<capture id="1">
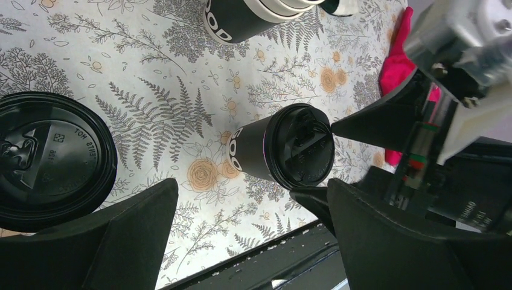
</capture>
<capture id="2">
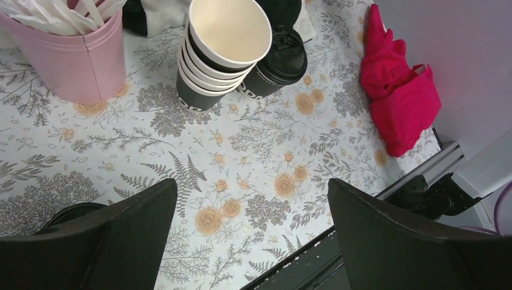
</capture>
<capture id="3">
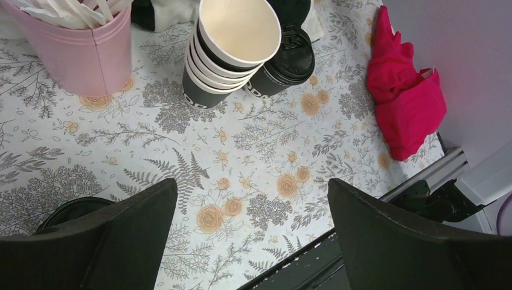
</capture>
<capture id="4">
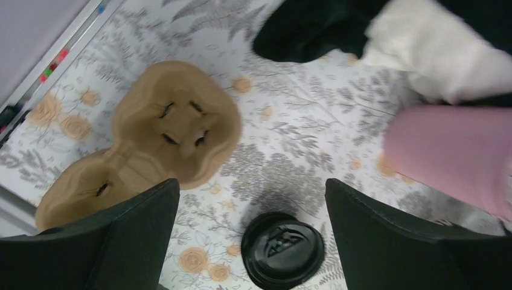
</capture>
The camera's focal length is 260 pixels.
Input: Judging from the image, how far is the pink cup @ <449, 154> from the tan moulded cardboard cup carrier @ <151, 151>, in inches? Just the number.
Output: 11.6
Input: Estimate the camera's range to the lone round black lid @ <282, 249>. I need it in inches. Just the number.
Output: 12.4
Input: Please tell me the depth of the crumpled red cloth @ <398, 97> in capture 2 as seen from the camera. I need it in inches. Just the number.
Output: 23.5
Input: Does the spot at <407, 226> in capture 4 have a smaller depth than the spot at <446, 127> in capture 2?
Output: Yep.
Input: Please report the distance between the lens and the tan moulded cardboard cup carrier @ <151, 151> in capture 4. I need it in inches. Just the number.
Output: 9.7
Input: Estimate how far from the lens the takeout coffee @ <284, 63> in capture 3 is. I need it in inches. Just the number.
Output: 14.2
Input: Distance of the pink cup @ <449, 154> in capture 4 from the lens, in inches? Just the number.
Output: 10.2
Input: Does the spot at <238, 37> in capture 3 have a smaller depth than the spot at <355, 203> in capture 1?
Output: Nope.
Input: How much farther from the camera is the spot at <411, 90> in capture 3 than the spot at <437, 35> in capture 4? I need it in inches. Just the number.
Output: 14.7
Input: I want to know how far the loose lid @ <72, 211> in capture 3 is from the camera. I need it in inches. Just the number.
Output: 10.8
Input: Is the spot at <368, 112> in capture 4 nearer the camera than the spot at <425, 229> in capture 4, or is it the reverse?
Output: spot at <425, 229> in capture 4
